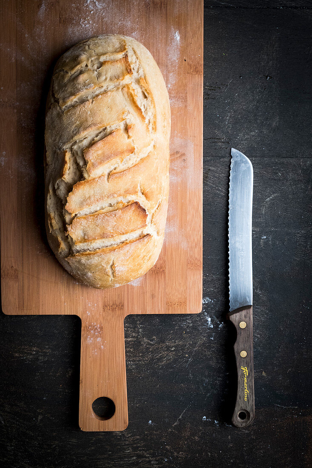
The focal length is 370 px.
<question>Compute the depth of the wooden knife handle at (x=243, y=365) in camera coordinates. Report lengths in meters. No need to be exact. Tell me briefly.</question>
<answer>Roughly 0.42 meters.</answer>
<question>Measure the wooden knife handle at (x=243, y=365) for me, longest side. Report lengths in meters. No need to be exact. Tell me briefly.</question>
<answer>Estimated 0.13 meters.</answer>
